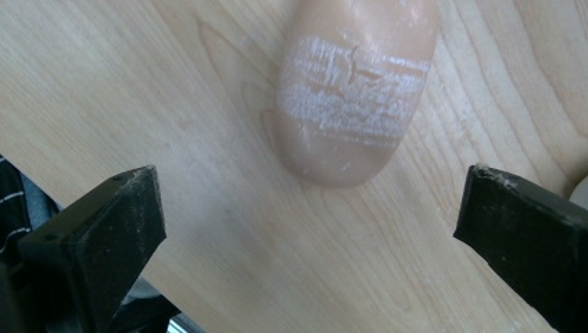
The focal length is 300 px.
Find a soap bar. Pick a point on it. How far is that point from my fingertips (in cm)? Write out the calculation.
Where the fingertips would meet: pixel (317, 189), depth ≈ 11.2 cm
Soap bar: pixel (355, 89), depth ≈ 11.2 cm
Ahead = object depth - fingertip depth = 11.2 - 11.2 = 0.0 cm
Right of the fingertips ≈ 1.5 cm
Down from the fingertips ≈ -3.7 cm
Distance = √(ahead² + right² + down²) = √(0.0² + 1.5² + (-3.7)²) = 4.0 cm
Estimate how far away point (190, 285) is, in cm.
18.9
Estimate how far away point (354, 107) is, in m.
0.115
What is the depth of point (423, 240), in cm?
16.9
